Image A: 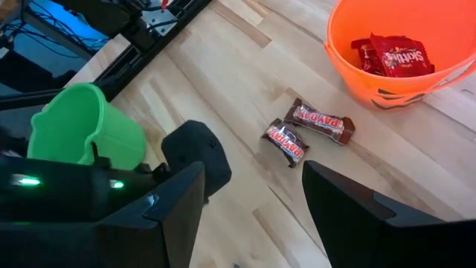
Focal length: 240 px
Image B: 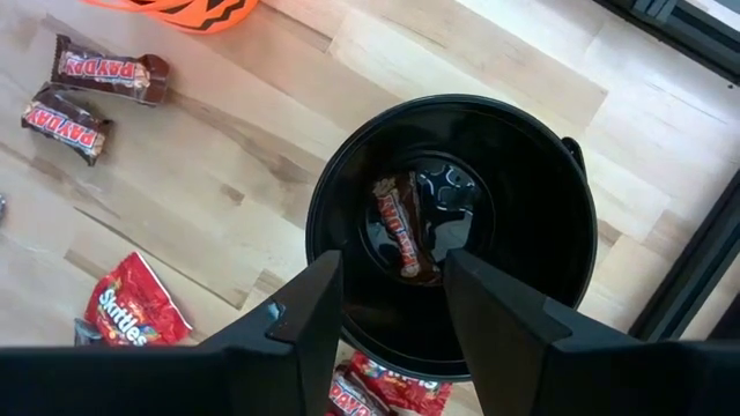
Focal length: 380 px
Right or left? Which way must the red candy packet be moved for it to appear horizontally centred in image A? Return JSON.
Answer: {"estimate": "left"}
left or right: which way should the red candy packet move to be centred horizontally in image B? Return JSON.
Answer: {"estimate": "right"}
